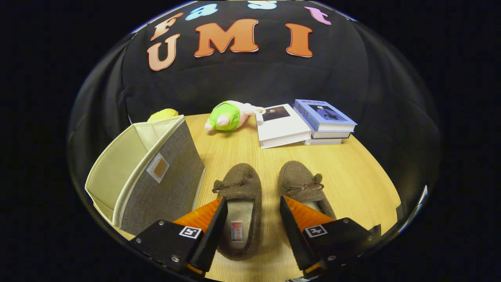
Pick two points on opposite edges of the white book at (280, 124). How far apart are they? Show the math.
Actual size: about 15.7 cm
Edge pixels: (257, 129), (302, 120)
Size in the image = sqrt((302 - 257)^2 + (129 - 120)^2) = 46 px
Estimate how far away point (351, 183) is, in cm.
24.6
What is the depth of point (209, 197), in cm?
25.0
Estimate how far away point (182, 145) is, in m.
0.214
